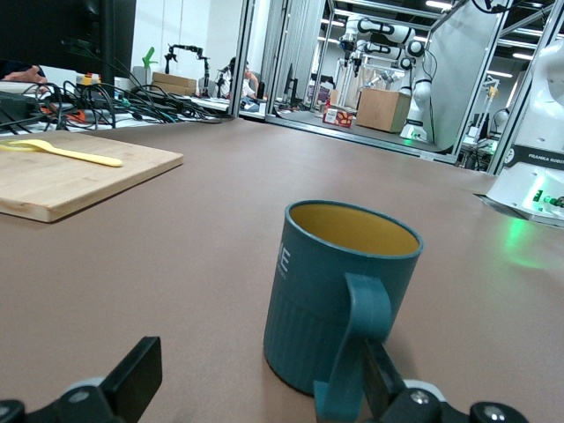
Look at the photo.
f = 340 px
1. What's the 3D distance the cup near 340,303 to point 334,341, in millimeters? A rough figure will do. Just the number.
23
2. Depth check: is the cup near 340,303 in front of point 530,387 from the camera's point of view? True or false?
True
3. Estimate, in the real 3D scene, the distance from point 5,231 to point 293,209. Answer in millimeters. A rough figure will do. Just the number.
271
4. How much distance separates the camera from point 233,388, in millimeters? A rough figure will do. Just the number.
189
